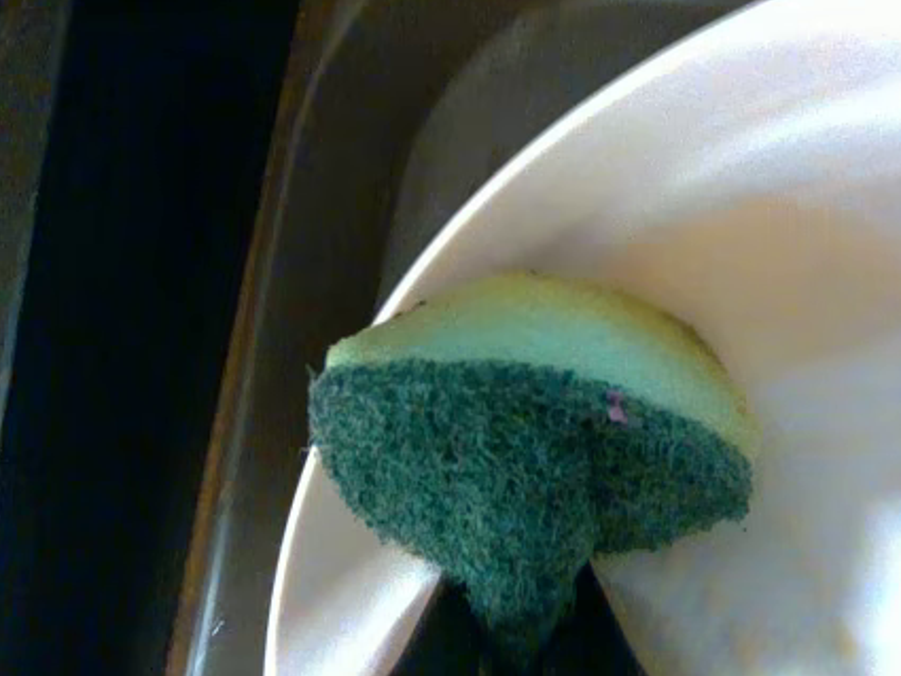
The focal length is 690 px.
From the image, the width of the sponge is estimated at 49 mm.
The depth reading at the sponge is 79 mm.
